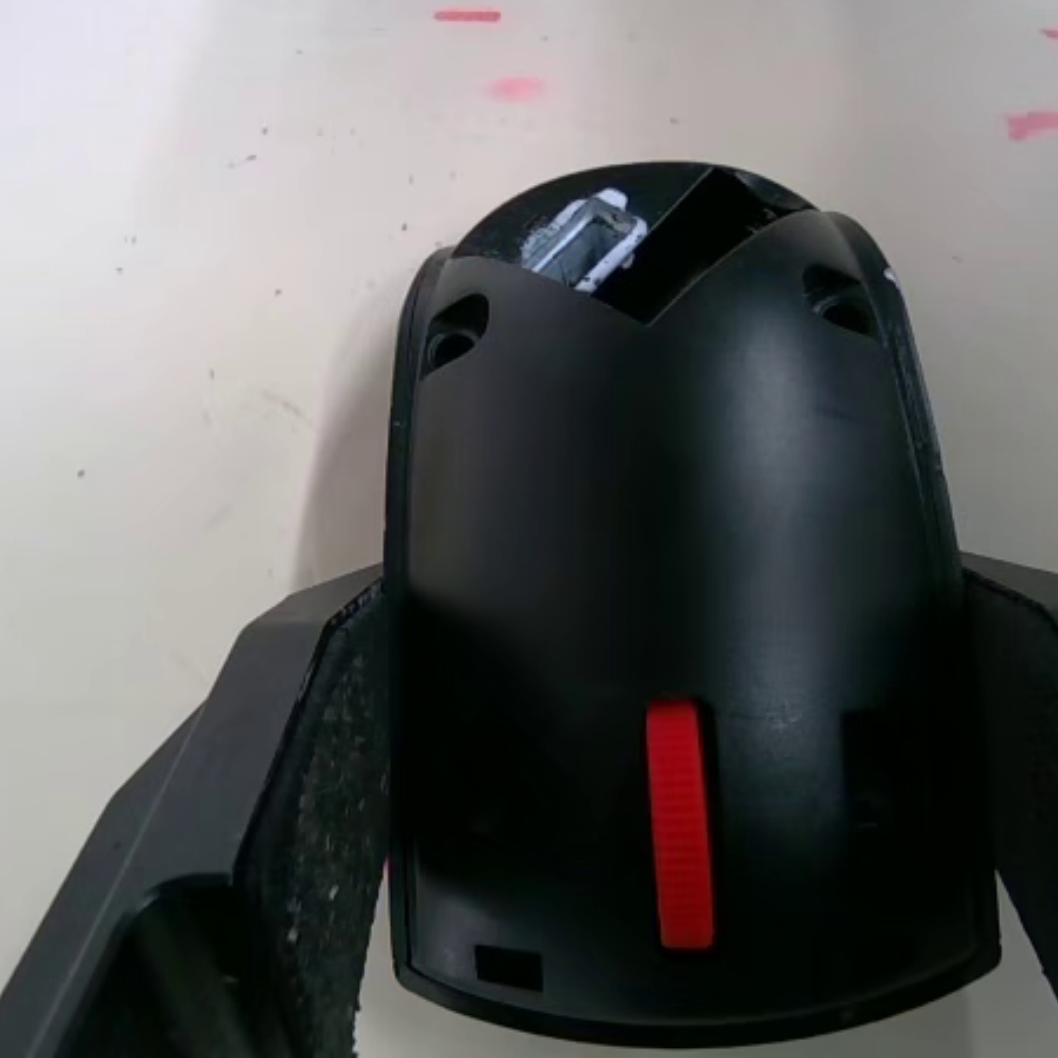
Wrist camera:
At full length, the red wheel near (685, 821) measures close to 1.9 cm.
